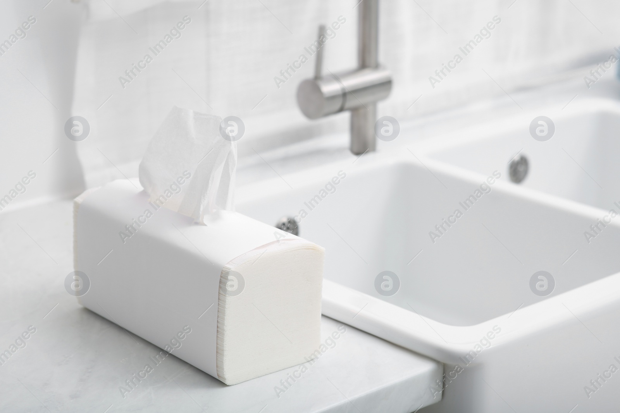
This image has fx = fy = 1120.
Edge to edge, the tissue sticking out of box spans 79 millimeters.
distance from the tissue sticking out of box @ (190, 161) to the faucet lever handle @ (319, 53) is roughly 384 millimeters
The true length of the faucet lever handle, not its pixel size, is 61 millimeters.
